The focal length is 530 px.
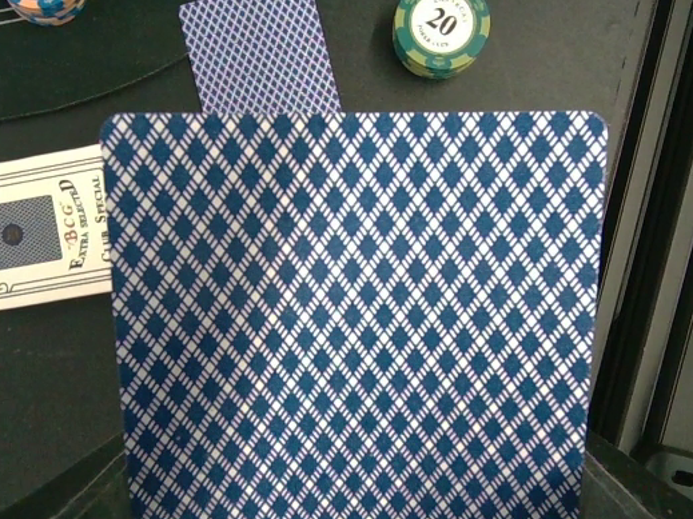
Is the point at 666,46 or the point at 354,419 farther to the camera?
the point at 666,46

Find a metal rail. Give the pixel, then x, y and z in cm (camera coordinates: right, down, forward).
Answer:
[688, 196], at (15.7, -2.9, 23.6)

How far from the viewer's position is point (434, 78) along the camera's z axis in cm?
23.1

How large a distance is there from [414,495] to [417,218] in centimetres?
3.5

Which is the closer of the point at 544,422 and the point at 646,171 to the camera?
the point at 544,422

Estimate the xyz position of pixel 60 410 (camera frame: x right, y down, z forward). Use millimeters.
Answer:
(-137, 72, 251)

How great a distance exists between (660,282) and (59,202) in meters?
0.27

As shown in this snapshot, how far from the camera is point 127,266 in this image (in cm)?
6.6

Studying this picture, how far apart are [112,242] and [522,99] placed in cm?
21.6

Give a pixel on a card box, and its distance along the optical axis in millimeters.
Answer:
[32,230], 229 millimeters

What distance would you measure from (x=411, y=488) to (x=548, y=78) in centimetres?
22.0

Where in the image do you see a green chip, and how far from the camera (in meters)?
(442, 27), 0.219 meters

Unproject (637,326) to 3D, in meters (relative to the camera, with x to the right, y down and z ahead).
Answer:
(0.136, 0.031, 0.242)

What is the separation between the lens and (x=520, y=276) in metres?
0.07

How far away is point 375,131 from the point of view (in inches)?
2.56

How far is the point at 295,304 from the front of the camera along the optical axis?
0.07 meters

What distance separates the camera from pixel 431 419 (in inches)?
2.75

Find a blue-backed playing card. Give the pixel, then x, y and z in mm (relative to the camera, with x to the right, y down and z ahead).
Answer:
(358, 344), at (2, 11, 69)

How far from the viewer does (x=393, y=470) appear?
0.07 m

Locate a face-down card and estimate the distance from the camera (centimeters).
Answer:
(259, 58), 24.1 centimeters

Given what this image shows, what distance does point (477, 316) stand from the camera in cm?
6.7
